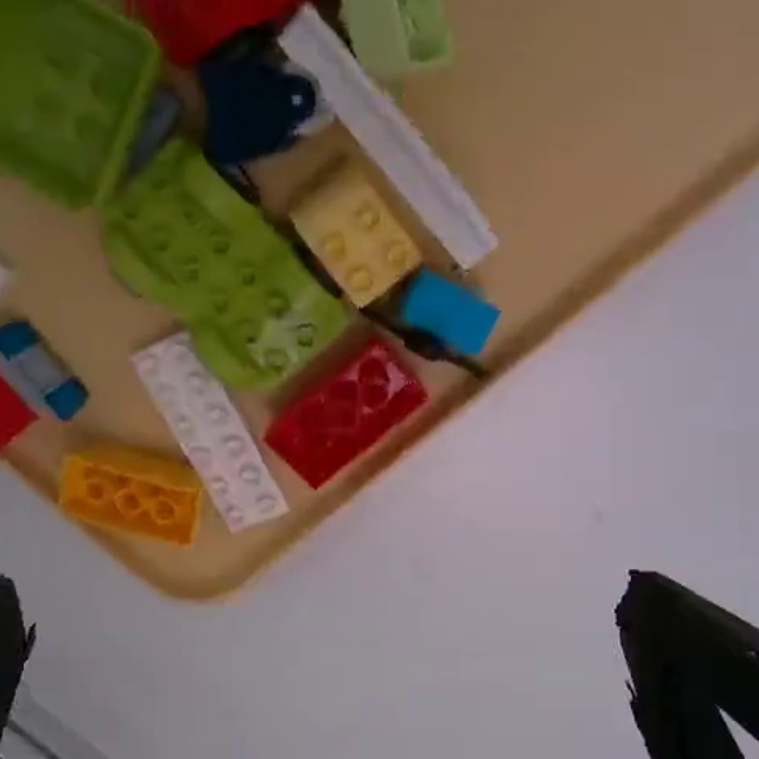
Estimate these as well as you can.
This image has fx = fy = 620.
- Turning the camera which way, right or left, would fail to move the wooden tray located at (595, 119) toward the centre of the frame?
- left
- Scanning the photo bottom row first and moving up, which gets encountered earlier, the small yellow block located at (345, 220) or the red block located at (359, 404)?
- the red block
